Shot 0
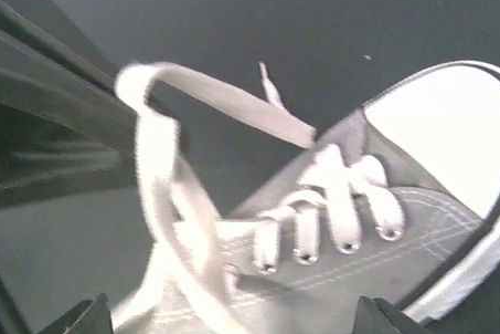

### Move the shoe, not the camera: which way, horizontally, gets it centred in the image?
Left

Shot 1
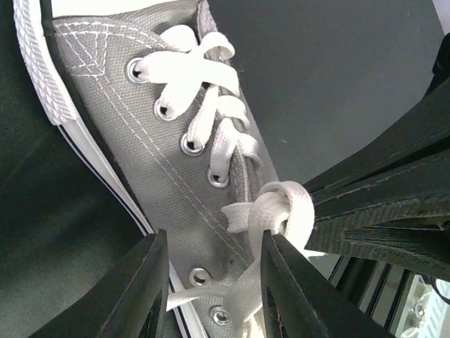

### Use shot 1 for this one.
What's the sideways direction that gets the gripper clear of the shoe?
Right

